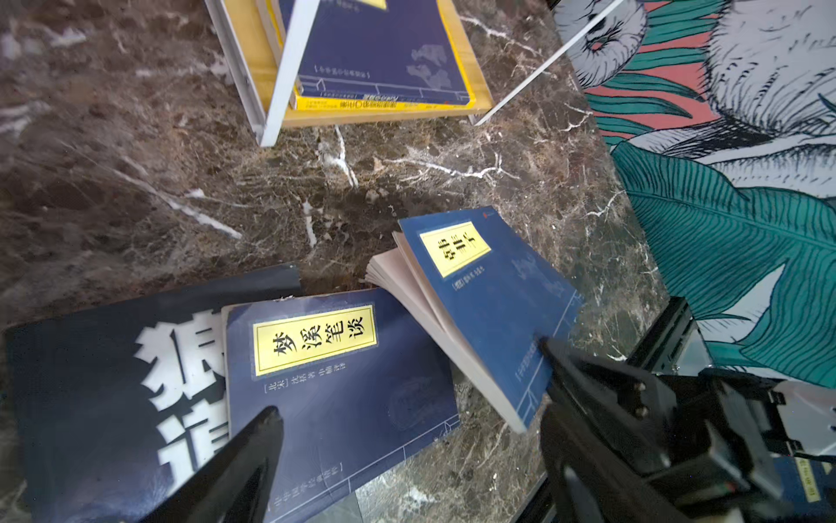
> After a forward step of 70 mm, would the gripper's fingertips sit short of the navy book at (338, 358)? Write 1 for yes and 0 for no.
1
> With a reach of 200 mm from the fingertips, would the gripper be unable to touch the yellow label at (294, 342) without moving the arm? Write 1 for yes and 0 for no.
0
> Would you say the claw sits to the right of the navy book at (338, 358)? Write 1 for yes and 0 for no.
1
